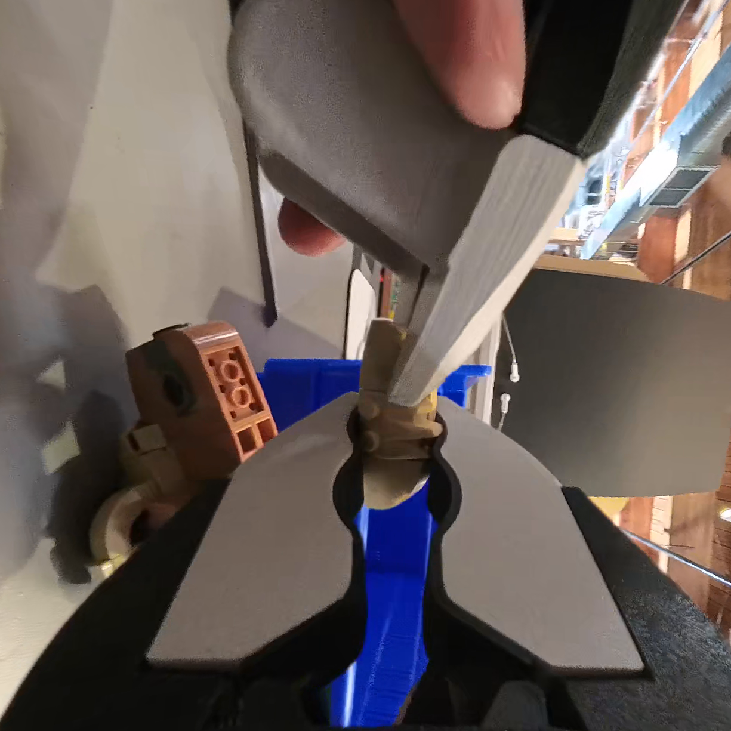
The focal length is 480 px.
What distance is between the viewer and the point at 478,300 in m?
0.091

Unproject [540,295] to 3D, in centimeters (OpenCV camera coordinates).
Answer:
(22.4, -8.0, 60.5)

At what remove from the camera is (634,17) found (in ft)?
0.238

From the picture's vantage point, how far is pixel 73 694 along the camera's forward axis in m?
0.056

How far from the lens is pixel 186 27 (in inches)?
8.24

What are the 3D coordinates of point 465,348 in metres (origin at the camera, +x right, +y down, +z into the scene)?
(0.022, -0.002, 0.101)

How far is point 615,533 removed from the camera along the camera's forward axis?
7.9 centimetres

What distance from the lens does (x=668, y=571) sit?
12.882 feet

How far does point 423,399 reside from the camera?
0.367 feet

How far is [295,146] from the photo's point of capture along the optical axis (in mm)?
86

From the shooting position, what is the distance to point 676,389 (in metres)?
0.646
